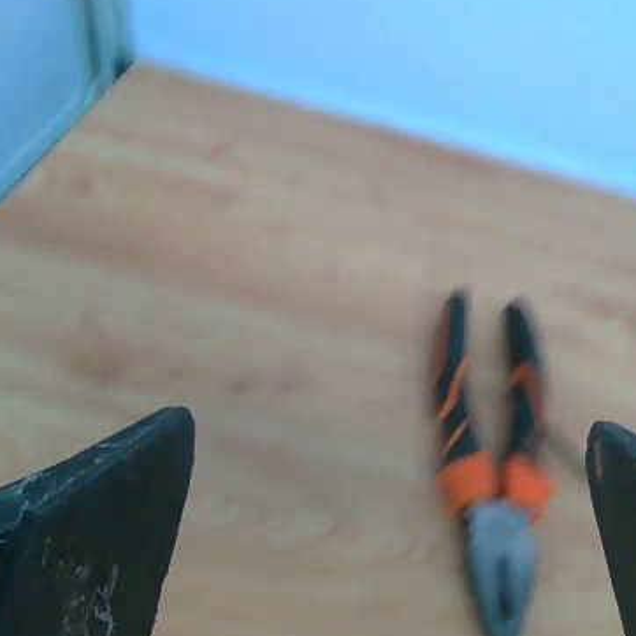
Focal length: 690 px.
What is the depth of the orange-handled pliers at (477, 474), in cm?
32.8
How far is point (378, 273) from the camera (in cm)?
42.2
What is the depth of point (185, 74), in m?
0.527
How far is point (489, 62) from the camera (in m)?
0.500
